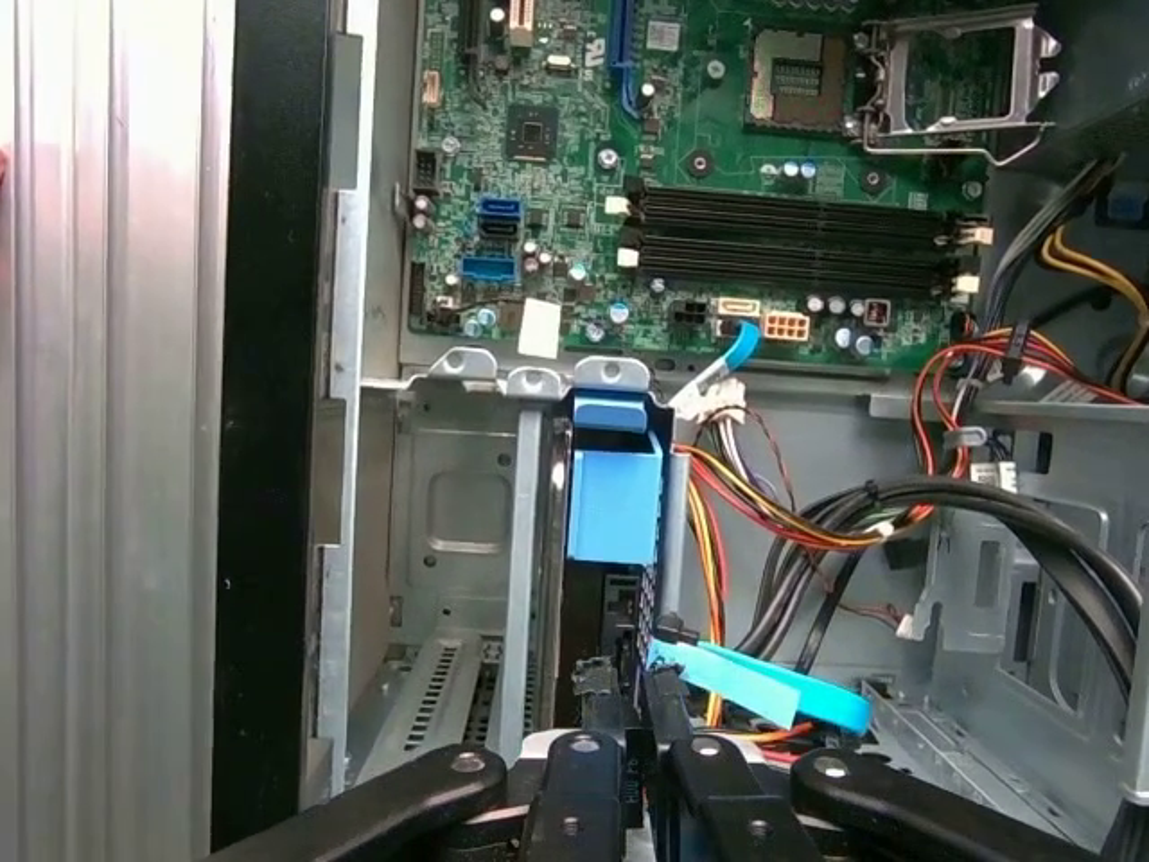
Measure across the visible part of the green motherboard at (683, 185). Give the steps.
Physical size ~ 24.2 cm
Opposite edges: (412, 185), (984, 185)
Size in pixels = 984 - 412 = 572 px
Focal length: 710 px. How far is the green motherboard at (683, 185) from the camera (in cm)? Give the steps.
Distance = focal length * physical size / size in pixels = 710 * 24.2 / 572 = 30.0 cm
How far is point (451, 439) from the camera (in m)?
0.32
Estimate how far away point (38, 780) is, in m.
0.33
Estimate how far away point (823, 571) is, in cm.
32.7
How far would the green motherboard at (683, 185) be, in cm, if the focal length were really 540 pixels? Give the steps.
Distance = focal length * physical size / size in pixels = 540 * 24.2 / 572 = 22.8 cm
